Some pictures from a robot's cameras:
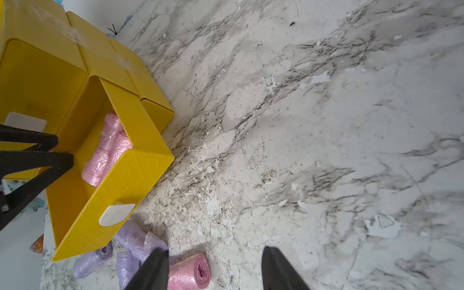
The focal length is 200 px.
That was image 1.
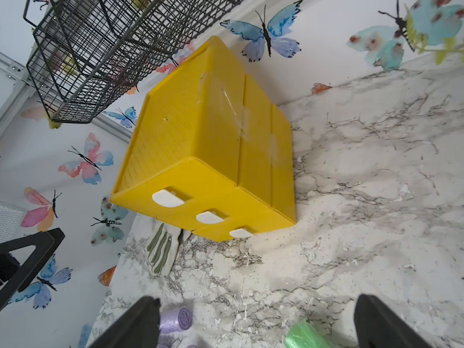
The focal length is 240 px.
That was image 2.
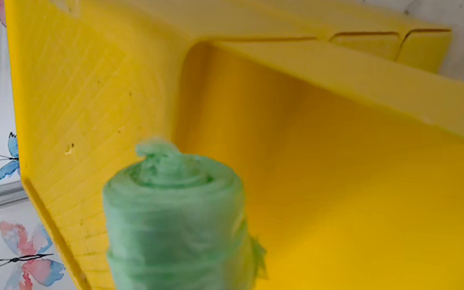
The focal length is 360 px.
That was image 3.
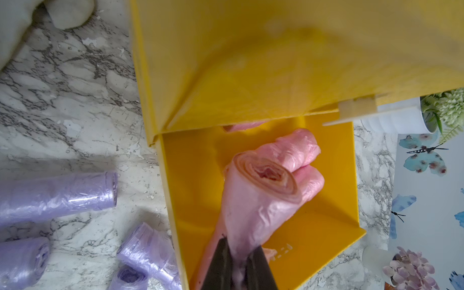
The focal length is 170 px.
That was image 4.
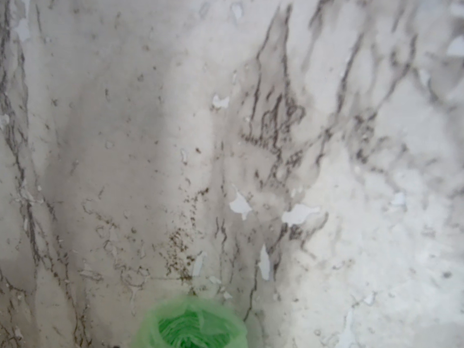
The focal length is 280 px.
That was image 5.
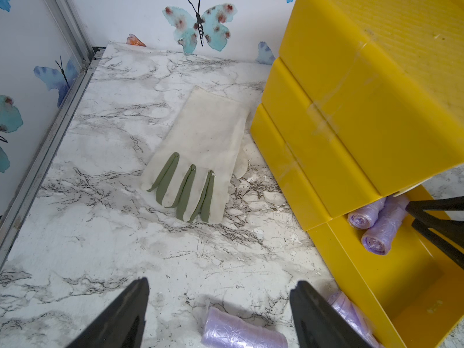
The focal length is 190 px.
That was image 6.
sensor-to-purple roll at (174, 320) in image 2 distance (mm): 439
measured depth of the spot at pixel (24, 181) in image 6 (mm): 328
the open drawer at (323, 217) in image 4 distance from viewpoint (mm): 192
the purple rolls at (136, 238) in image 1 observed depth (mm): 313
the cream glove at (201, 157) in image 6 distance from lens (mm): 346
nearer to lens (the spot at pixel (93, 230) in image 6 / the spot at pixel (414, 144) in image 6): spot at pixel (414, 144) in image 6
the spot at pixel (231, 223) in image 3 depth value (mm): 82
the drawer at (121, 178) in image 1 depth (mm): 207
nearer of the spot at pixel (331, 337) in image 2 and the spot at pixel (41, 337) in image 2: spot at pixel (331, 337) in image 2
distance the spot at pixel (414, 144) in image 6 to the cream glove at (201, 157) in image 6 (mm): 269
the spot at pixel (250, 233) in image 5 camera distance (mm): 106
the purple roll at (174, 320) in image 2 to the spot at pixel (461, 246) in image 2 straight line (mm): 443
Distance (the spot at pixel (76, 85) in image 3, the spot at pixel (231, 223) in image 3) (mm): 131
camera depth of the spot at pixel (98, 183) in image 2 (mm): 812
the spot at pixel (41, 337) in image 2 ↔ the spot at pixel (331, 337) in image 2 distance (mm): 781
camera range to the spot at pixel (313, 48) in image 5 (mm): 97
